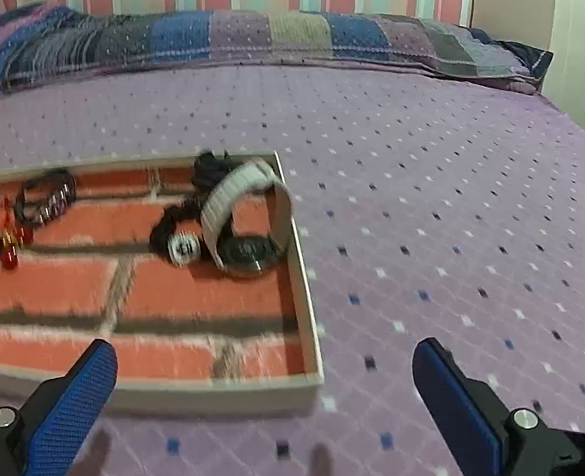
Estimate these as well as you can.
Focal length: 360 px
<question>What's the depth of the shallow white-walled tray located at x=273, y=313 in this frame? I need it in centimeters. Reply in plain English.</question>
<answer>Seen from the camera, the shallow white-walled tray located at x=273, y=313 lies at a depth of 22.3cm.</answer>
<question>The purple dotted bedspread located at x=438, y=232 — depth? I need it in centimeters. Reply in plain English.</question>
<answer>The range from the camera to the purple dotted bedspread located at x=438, y=232 is 31.0cm.</answer>
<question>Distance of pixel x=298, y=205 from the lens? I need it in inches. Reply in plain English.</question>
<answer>In this image, the depth of pixel x=298, y=205 is roughly 13.0in.</answer>
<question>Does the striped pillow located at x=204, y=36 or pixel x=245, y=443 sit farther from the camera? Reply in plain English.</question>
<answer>Of the striped pillow located at x=204, y=36 and pixel x=245, y=443, the more distant from the viewpoint is the striped pillow located at x=204, y=36.</answer>
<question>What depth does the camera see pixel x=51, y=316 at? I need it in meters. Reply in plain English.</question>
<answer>Along the camera's viewing axis, pixel x=51, y=316 is 0.199m out.</answer>
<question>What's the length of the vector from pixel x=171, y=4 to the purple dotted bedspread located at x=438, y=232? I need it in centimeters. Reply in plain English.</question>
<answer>The Euclidean distance from pixel x=171, y=4 to the purple dotted bedspread located at x=438, y=232 measures 152.5cm.</answer>
